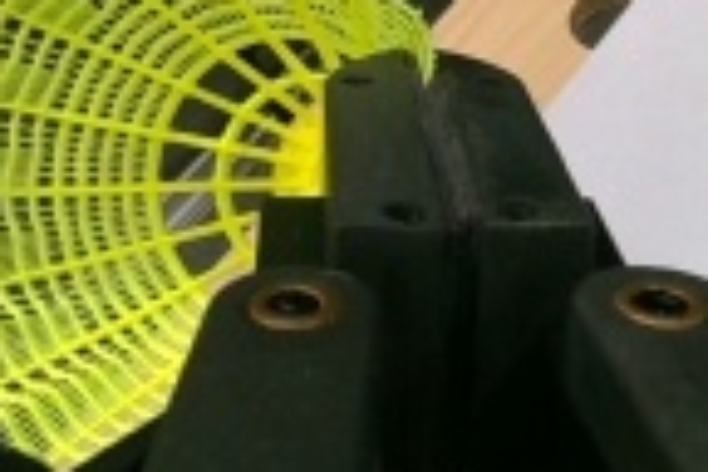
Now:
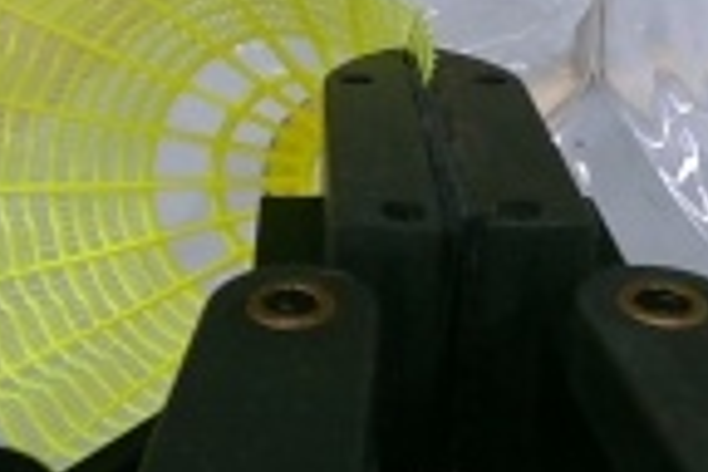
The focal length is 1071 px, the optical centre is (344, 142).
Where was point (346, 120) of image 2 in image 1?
on the gripper
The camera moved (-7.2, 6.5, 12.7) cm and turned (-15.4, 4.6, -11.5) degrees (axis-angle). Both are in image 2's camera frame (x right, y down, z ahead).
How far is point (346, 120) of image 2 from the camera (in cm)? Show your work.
In image 1: it moves with the camera, so can't triangulate
Estimated depth ≈ 10.9 cm
